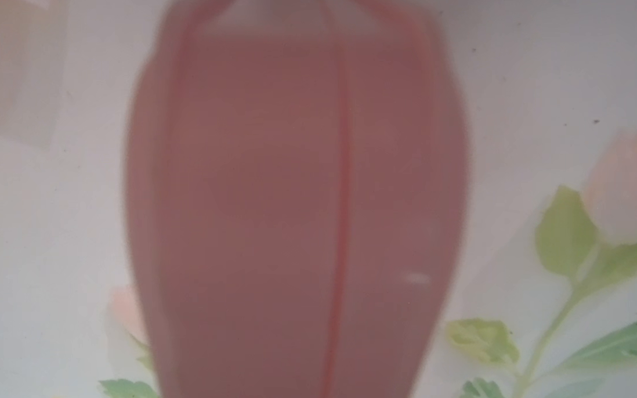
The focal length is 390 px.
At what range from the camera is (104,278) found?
14.7 centimetres

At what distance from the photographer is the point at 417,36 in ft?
0.375

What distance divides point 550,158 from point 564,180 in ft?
0.034

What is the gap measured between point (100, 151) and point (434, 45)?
0.346 feet

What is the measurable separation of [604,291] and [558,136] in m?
0.074

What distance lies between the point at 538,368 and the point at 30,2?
234mm

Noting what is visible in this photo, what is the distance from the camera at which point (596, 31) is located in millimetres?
118

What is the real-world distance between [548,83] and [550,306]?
0.296 feet

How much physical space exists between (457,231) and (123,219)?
4.73 inches

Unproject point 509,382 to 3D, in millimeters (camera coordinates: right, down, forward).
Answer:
(91, 83, 193)

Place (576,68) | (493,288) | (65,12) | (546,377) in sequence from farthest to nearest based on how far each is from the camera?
(546,377) → (493,288) → (576,68) → (65,12)

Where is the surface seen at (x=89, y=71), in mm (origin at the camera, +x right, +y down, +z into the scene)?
(-67, -34, 110)

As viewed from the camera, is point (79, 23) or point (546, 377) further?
point (546, 377)

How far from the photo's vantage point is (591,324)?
0.579 ft

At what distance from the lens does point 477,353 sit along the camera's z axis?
182 mm

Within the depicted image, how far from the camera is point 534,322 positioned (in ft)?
0.570

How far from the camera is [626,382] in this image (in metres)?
0.198

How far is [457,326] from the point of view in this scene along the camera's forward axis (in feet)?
0.565

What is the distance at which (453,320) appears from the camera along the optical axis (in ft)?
0.559

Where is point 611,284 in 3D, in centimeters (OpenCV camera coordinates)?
(11.3, 3.2, 16.5)

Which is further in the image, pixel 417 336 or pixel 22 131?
pixel 417 336

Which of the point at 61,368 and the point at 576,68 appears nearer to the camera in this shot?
the point at 576,68

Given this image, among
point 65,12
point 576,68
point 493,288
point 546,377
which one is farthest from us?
point 546,377
